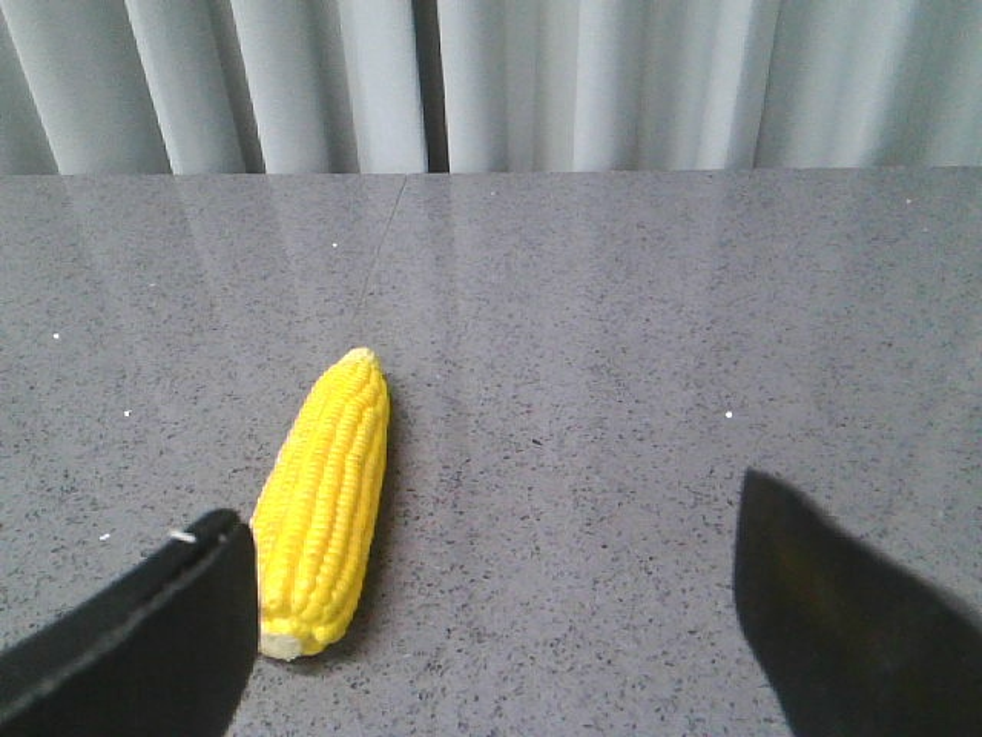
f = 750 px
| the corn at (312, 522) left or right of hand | left |
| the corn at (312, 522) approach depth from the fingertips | 0.159 meters |
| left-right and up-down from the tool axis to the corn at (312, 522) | left 0.073 meters / down 0.098 meters |
